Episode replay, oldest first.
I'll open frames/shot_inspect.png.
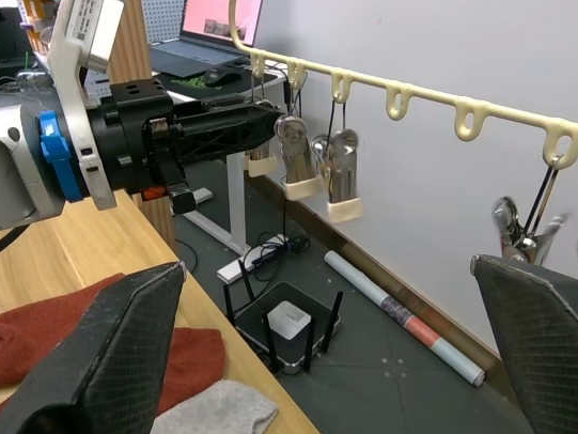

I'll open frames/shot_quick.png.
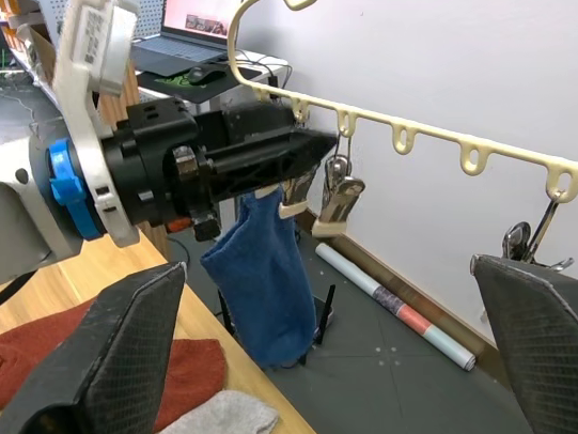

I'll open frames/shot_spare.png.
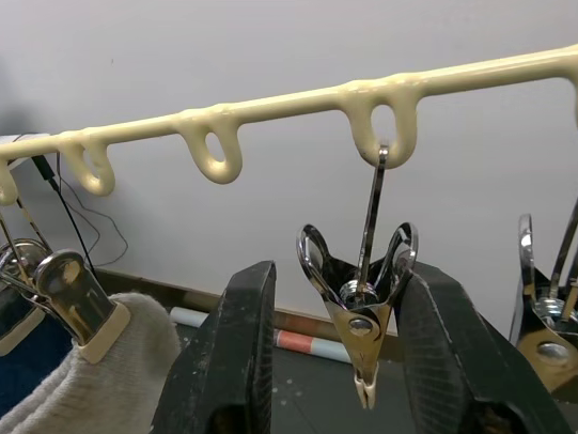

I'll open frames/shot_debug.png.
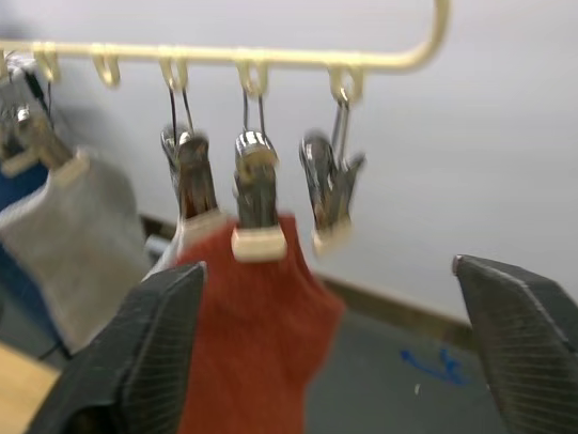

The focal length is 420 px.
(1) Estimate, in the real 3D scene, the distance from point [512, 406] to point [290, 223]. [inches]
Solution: 5.8 inches
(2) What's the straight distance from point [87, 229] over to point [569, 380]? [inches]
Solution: 11.5 inches
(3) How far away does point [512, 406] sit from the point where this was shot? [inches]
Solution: 3.0 inches
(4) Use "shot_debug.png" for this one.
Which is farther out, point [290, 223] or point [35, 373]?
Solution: Point [35, 373]
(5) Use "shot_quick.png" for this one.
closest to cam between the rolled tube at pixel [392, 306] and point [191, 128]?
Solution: Point [191, 128]
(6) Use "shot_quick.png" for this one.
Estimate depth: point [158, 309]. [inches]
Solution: 3.4 inches
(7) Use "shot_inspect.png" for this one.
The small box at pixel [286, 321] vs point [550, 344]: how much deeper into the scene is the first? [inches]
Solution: 43.1 inches
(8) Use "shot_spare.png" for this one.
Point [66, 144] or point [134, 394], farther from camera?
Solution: Point [134, 394]
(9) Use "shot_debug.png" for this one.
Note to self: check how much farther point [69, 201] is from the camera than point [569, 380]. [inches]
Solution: 8.3 inches
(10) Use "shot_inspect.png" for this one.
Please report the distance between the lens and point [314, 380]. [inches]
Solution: 42.7 inches
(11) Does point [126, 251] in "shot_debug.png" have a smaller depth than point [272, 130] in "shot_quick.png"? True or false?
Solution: False
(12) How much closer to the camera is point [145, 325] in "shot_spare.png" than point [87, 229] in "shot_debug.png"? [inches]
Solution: 5.4 inches
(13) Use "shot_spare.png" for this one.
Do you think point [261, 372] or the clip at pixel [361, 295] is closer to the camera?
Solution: Point [261, 372]
